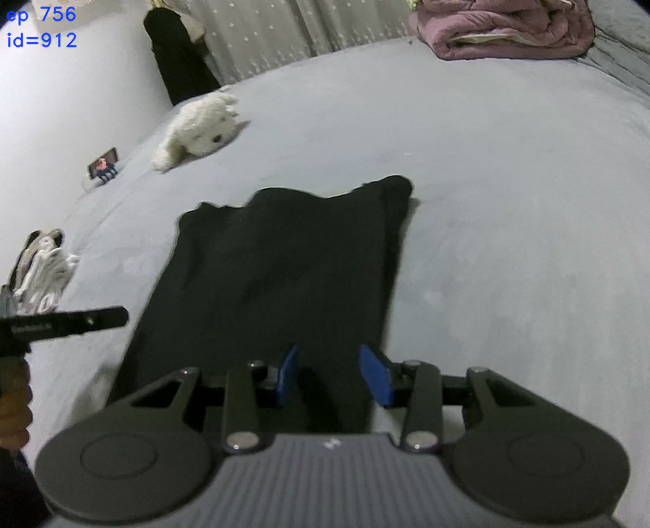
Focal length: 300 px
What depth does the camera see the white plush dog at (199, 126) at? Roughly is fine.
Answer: 52 cm.
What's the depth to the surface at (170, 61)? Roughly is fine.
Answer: 176 cm.
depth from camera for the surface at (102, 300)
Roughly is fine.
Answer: 34 cm.
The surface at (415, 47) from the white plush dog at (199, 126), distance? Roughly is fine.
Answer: 78 cm.
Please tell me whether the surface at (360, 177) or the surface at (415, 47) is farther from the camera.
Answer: The surface at (415, 47).
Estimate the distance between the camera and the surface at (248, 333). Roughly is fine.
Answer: 21 cm.
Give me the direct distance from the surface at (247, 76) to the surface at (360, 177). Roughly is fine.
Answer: 251 cm.
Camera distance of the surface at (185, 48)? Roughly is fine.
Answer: 174 cm.
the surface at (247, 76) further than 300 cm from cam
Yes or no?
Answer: No.
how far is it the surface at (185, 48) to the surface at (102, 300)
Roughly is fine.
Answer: 257 cm.
